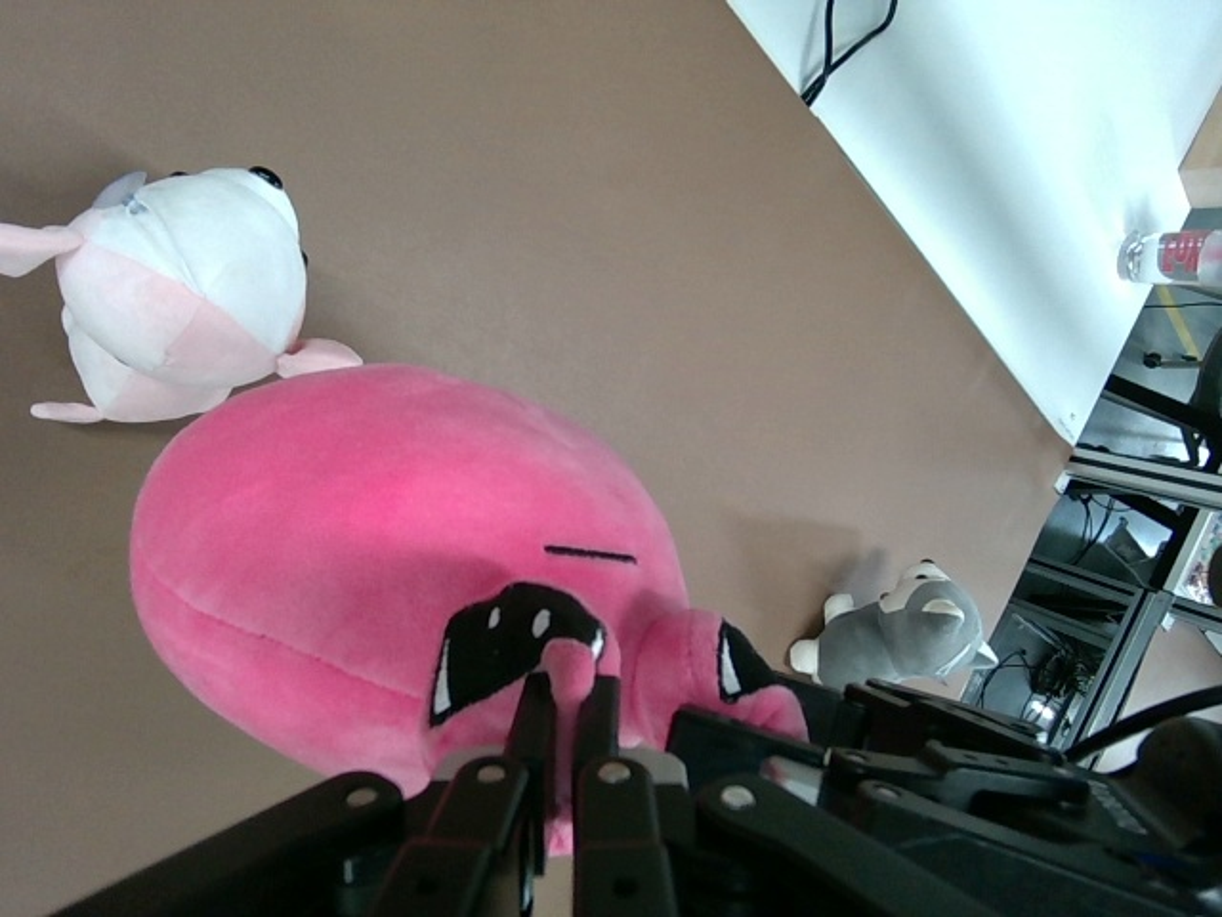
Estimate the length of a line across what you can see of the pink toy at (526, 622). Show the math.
Physical span ≈ 18.6 cm
Endpoints: (142, 489), (802, 718)
Apparent span = sqrt((802 - 142)^2 + (718 - 489)^2) = 699 px
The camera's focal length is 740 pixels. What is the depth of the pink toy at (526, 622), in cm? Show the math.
Depth = focal length * physical span / apparent span = 740 * 18.6 / 699 = 19.7 cm
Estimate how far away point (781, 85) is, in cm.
67.7
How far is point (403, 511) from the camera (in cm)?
18.9
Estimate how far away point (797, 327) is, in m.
0.759
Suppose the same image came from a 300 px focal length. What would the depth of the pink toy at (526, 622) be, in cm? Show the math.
Depth = focal length * physical span / apparent span = 300 * 18.6 / 699 = 8.0 cm
